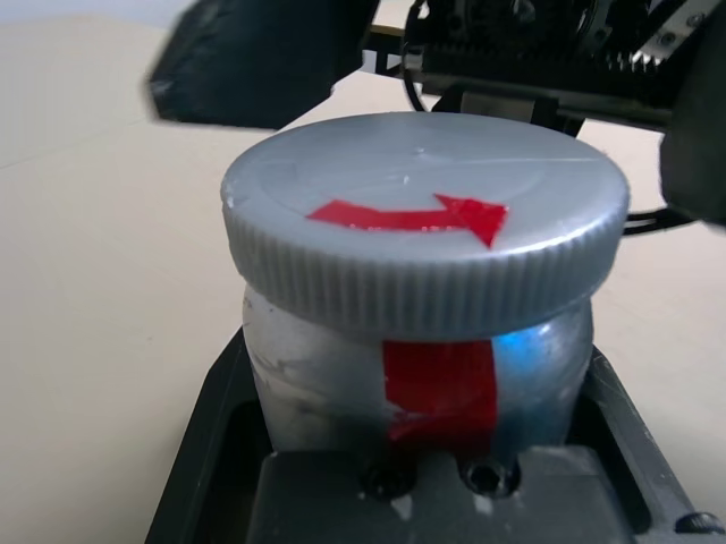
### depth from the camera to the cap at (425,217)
6.2 cm

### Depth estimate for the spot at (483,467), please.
6.2 cm

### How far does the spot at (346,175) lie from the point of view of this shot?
7.3 cm

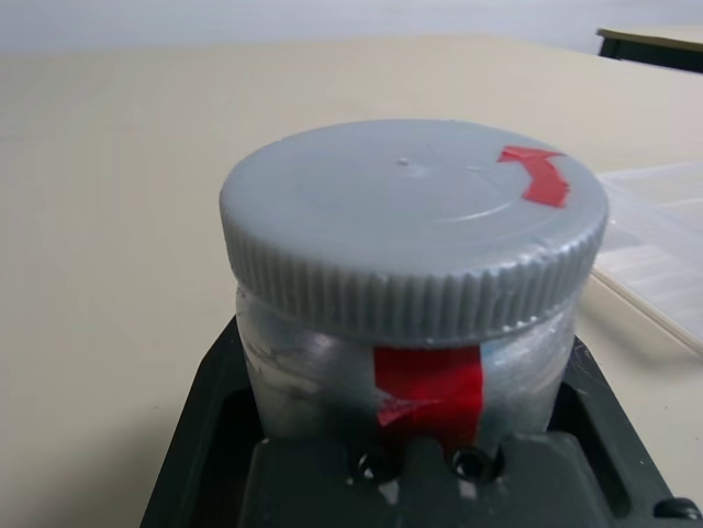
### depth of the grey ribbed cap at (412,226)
6.0 cm

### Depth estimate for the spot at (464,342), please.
6.1 cm

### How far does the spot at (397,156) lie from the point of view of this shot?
7.7 cm

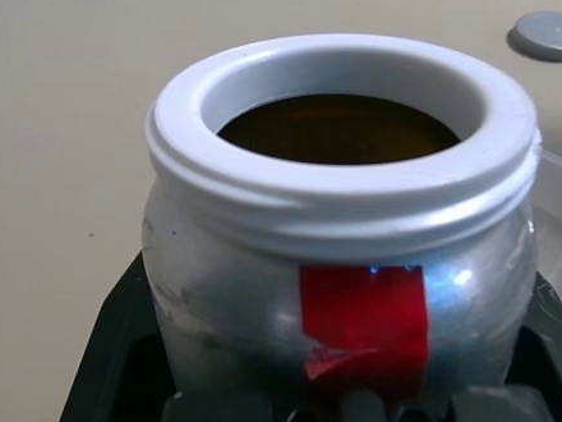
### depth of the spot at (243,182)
6.3 cm

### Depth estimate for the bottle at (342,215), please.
6.2 cm

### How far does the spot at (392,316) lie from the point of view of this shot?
6.5 cm

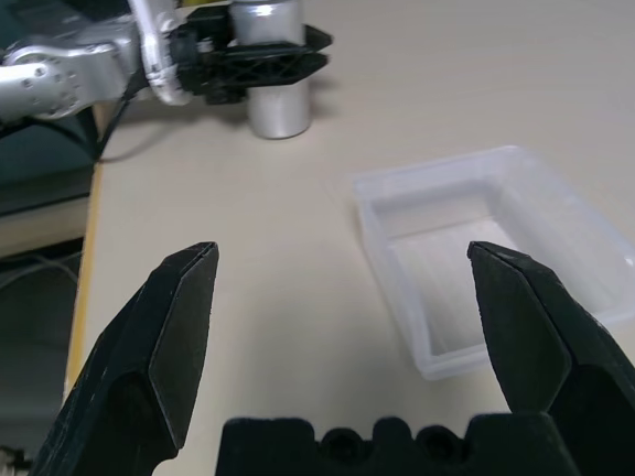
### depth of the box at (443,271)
24.0 cm

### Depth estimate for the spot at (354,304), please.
23.3 cm

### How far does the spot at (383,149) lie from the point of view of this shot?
34.0 cm

